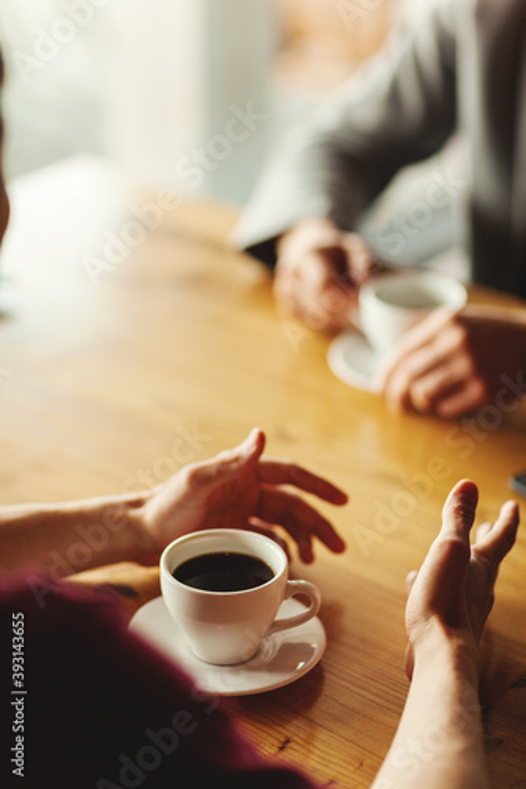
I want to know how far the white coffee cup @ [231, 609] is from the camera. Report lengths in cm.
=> Around 91.6cm
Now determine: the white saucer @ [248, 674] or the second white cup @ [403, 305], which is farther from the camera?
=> The second white cup
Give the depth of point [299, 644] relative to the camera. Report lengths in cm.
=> Around 96.5cm
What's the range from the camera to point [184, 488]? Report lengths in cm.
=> Around 104.7cm
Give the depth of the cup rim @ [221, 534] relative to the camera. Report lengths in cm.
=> Around 98.4cm
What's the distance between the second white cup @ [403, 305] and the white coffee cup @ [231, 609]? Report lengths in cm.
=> Around 56.8cm
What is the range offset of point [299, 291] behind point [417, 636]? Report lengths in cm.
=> Around 58.1cm
